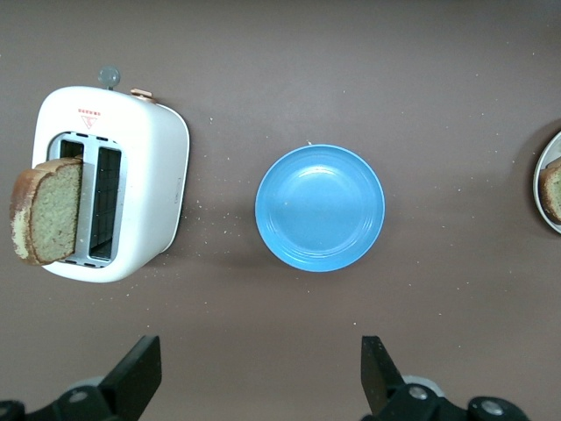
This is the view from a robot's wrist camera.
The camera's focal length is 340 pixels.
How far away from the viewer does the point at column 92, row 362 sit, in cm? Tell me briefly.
From the lens, the point at column 92, row 362 is about 58.7 cm away.
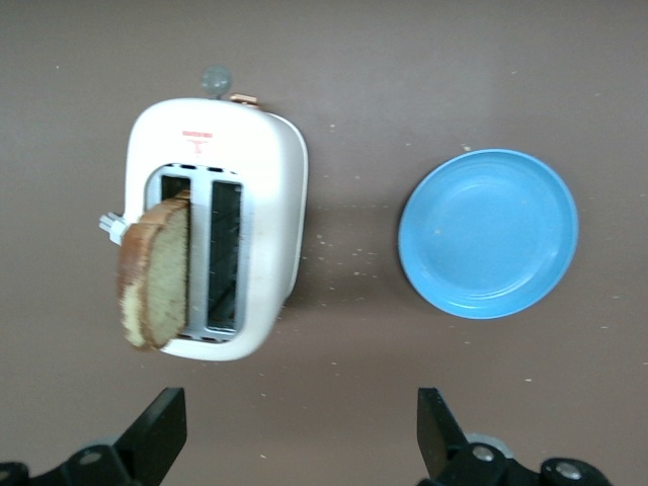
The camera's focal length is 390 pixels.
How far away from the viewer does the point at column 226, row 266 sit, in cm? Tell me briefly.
From the lens, the point at column 226, row 266 is about 35.7 cm away.
